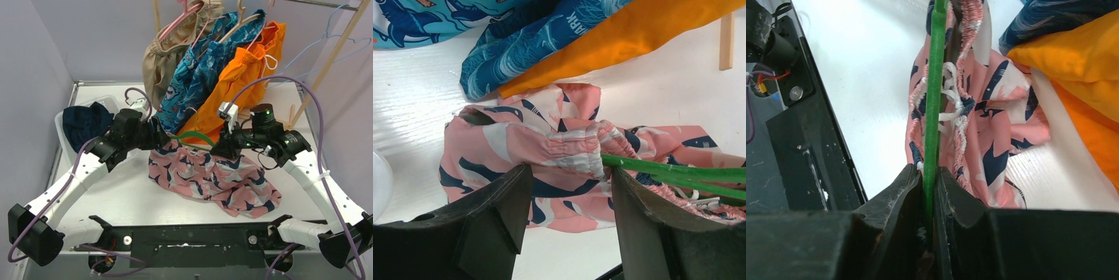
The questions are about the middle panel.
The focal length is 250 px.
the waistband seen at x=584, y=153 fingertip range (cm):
2.3
